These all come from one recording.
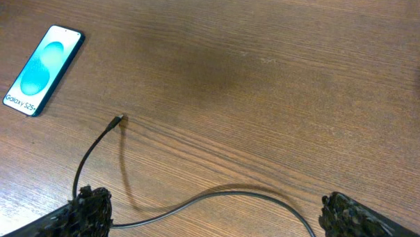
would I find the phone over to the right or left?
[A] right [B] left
B
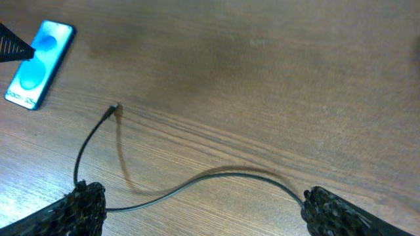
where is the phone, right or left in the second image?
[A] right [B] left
B
